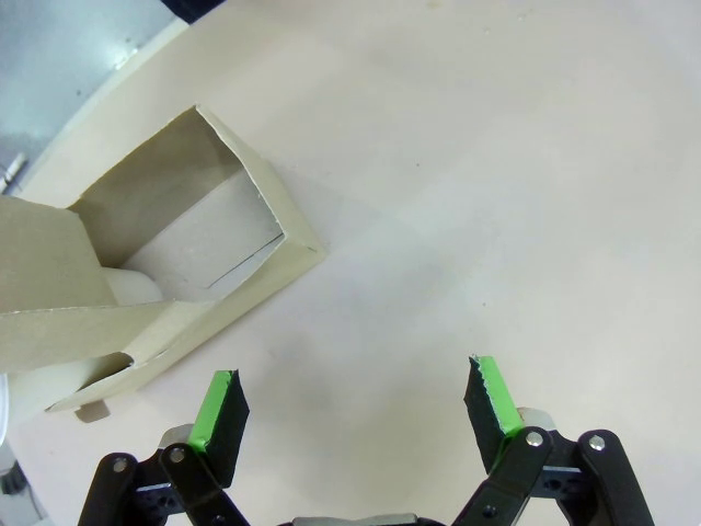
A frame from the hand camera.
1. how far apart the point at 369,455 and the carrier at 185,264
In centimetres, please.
18 cm
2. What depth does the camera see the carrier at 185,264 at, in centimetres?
26 cm
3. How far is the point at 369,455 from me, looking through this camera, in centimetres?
23 cm
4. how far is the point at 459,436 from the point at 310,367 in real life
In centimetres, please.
10 cm
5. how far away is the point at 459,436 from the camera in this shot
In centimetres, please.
23 cm
